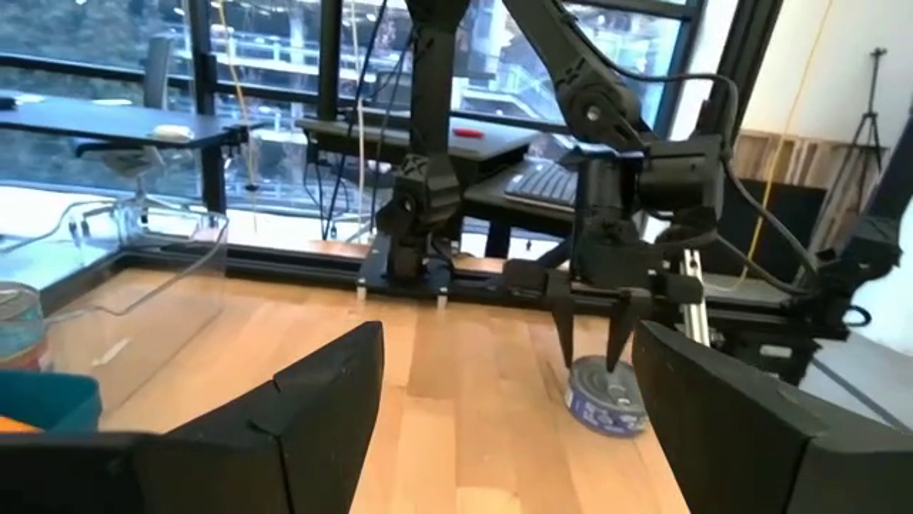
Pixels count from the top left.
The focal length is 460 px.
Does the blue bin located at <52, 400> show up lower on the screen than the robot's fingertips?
Yes.
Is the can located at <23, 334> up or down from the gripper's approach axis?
Down.
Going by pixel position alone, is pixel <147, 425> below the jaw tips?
Yes.
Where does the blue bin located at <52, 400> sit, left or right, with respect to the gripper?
Left.
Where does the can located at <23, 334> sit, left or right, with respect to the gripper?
Left.
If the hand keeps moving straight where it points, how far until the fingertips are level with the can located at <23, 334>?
8.2in.
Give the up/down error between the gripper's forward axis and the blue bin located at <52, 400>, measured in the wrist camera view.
Down by 5.6in.
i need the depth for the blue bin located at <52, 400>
12.4in.
